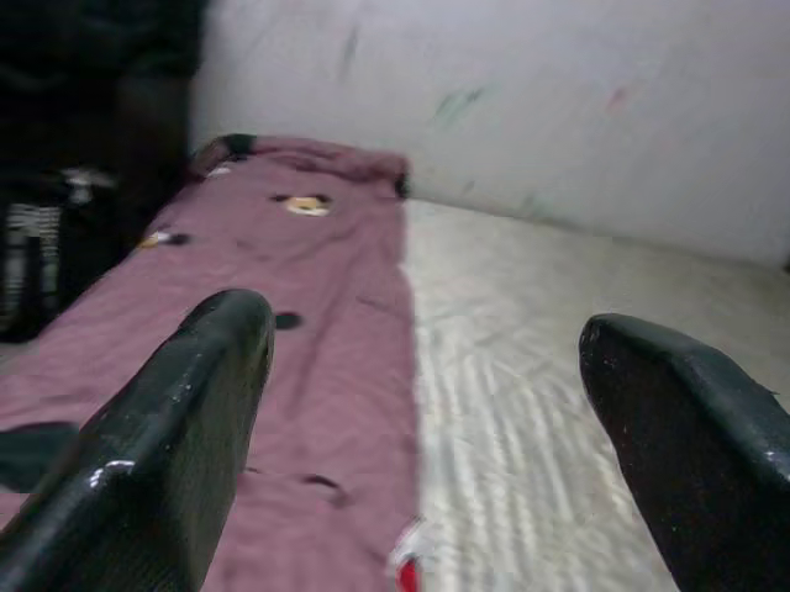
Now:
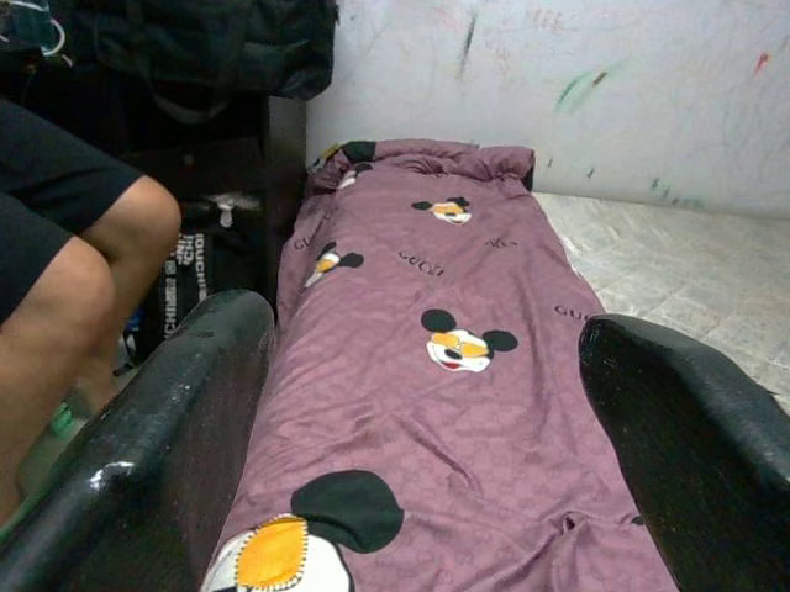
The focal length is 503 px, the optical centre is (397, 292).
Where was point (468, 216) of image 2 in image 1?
[323, 212]
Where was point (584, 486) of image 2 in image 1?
[282, 449]
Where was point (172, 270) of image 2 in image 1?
[18, 241]
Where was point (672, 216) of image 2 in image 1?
[539, 232]
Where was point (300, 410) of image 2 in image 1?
[40, 366]
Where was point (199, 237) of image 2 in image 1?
[52, 210]
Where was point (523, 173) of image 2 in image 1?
[395, 177]
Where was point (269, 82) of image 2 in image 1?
[113, 59]
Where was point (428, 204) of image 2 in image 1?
[287, 197]
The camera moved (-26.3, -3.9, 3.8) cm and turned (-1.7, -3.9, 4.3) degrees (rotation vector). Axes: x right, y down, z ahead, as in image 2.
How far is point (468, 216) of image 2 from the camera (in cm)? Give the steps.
Match in image 1: (323, 212)
Lens distortion: small
Corrected for the turn = (323, 212) rotated by (1.7, 3.9, -4.3) degrees = (351, 202)
Disparity in x = 351 - 468 = -117 px
Pixels from centre = 351 - 397 = -46 px
Depth = (focal length * move right - pixels from centre * move ahead) / disparity = (503 * (-26.3) - (-46) * 3.8) / (-117) = (-13228.9 - (-174.8)) / (-117) = -13054.1 / (-117) = 111.6 cm
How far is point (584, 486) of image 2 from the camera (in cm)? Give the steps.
Match in image 1: (282, 449)
Lens distortion: small
Corrected for the turn = (282, 449) rotated by (1.7, 3.9, -4.3) degrees = (330, 438)
Disparity in x = 330 - 584 = -254 px
Pixels from centre = 330 - 397 = -67 px
Depth = (focal length * move right - pixels from centre * move ahead) / disparity = (503 * (-26.3) - (-67) * 3.8) / (-254) = (-13228.9 - (-254.6)) / (-254) = -12974.3 / (-254) = 51.1 cm
